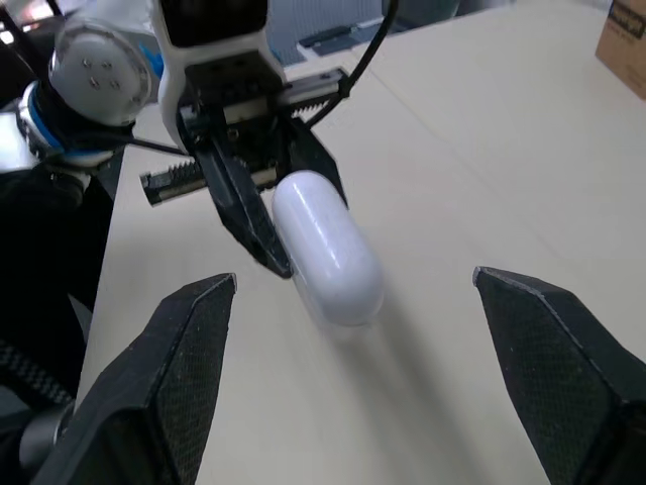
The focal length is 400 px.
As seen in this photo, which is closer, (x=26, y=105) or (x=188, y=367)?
(x=188, y=367)

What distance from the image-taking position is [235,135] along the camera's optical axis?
0.550 ft

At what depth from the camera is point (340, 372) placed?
0.261m

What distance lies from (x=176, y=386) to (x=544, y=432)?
0.219 ft

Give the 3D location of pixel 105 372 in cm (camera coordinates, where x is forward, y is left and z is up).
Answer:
(6.2, 3.5, -2.1)

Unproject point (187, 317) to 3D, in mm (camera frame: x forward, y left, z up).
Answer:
(71, 25, -13)

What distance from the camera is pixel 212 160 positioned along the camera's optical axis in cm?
15.8

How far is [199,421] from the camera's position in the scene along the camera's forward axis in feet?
0.237

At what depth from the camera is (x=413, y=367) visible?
25.9 cm

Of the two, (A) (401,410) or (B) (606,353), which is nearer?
(B) (606,353)

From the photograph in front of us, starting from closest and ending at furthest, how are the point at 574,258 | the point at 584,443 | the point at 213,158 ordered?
1. the point at 584,443
2. the point at 213,158
3. the point at 574,258

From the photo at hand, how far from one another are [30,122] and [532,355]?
0.302 metres

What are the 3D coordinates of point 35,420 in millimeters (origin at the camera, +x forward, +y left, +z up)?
(288, 218, -132)

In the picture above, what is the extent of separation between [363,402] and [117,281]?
0.245 metres

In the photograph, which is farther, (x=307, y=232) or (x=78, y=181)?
(x=78, y=181)

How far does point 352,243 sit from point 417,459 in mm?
170

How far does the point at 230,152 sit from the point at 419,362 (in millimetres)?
186

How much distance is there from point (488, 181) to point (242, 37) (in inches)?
12.15

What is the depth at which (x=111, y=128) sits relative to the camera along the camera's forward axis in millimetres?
261

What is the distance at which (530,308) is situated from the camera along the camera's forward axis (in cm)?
7.7

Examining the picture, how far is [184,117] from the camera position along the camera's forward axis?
163 millimetres

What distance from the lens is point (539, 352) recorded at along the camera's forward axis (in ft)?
0.239

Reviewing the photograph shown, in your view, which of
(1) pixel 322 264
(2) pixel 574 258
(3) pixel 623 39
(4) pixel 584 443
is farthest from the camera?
(3) pixel 623 39
